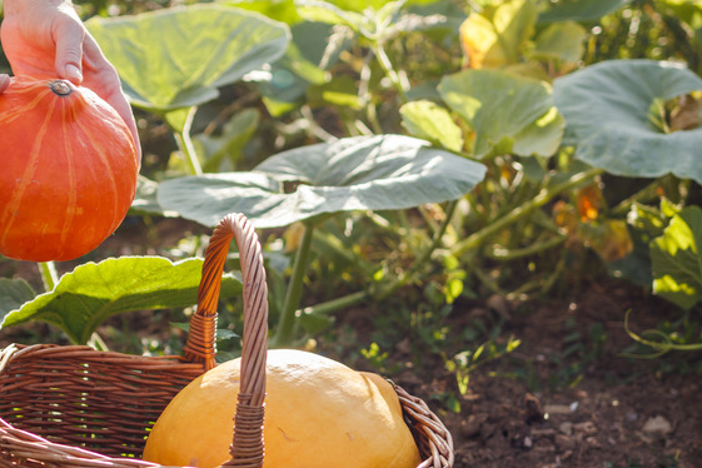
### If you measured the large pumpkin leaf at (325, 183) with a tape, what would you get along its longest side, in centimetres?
30.9

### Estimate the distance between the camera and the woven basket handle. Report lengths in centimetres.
83.7

